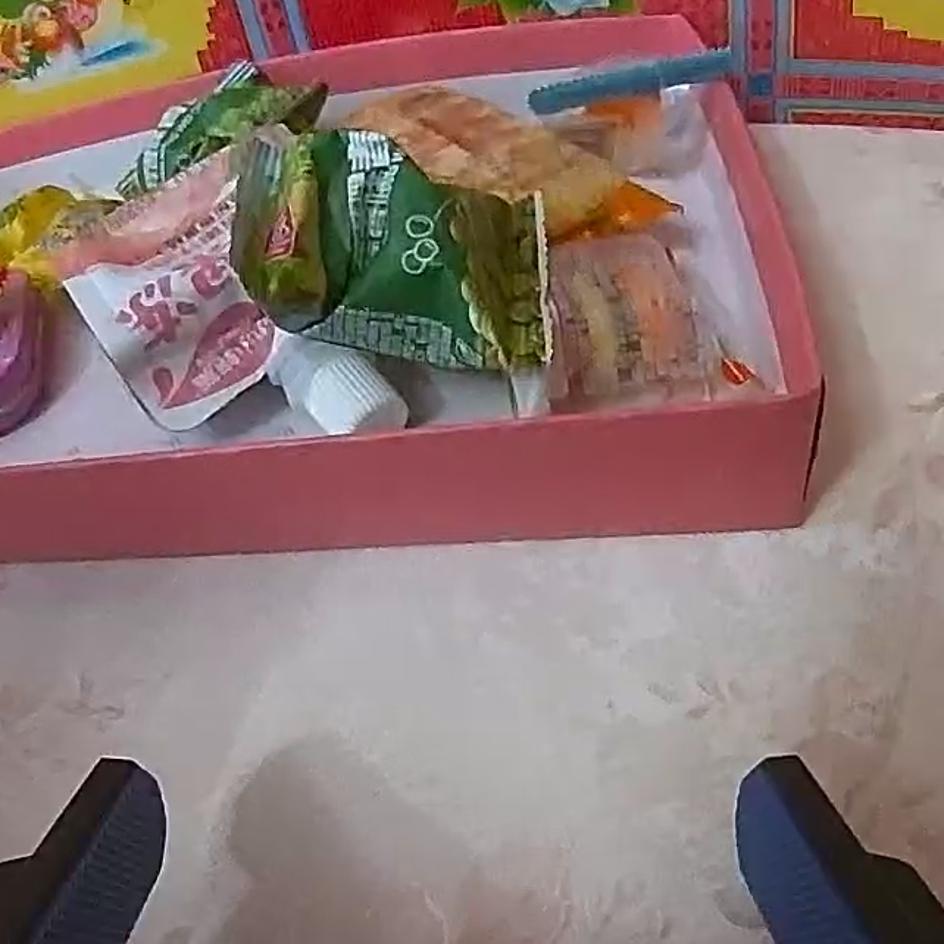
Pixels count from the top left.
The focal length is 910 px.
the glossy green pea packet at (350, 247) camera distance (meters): 0.16
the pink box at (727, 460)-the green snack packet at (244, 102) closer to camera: pink box
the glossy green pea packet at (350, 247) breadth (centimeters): 4
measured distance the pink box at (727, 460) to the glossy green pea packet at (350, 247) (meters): 0.08
